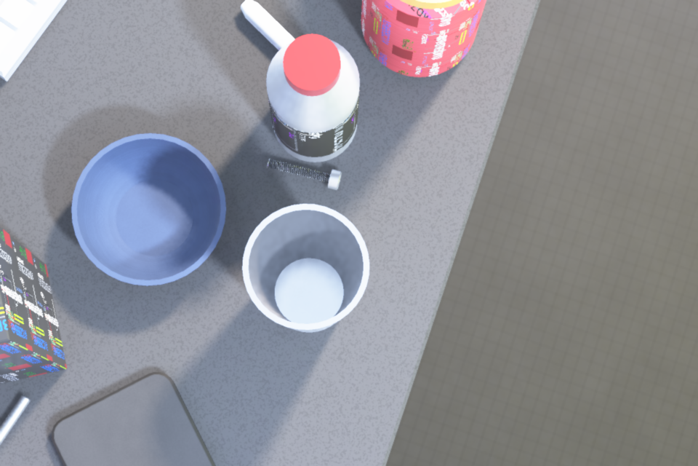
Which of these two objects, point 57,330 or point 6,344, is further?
point 57,330

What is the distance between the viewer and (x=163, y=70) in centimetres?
101.5

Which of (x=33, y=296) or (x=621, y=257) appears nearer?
(x=33, y=296)

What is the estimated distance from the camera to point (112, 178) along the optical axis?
99.1 centimetres

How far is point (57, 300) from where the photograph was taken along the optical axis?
99.3 cm

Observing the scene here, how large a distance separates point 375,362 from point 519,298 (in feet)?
2.462

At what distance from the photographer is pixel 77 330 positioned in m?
0.990

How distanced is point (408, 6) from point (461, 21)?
39 mm

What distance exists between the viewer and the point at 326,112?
2.967 feet

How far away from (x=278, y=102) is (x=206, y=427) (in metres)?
0.201

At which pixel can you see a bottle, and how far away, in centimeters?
(313, 97), 89.2 centimeters

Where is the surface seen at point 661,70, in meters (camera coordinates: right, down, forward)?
(0.324, -0.168, 1.760)

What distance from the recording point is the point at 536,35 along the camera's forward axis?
1.765m

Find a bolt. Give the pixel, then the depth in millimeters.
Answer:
[305, 172], 997 millimeters

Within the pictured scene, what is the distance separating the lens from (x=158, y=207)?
0.998 meters

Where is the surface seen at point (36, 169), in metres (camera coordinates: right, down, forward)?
(-0.185, -0.038, 1.005)

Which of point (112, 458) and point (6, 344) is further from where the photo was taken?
point (112, 458)

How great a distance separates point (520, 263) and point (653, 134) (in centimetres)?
19.4

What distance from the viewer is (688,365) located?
5.619ft
